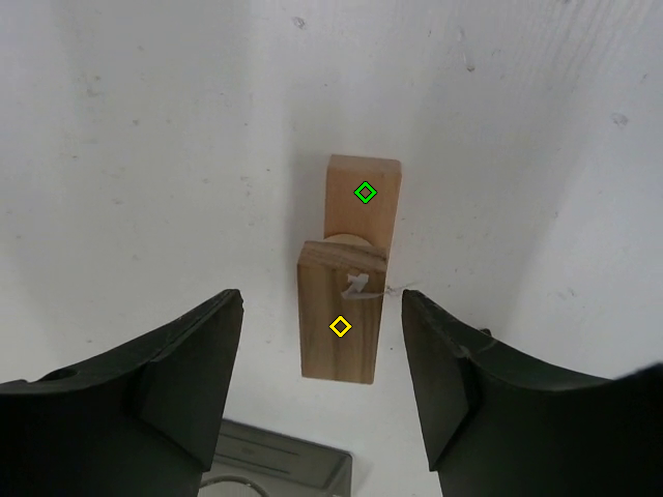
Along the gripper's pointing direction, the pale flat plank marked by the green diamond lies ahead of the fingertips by 0.04 m.
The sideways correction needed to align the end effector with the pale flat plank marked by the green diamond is 0.02 m to the right.
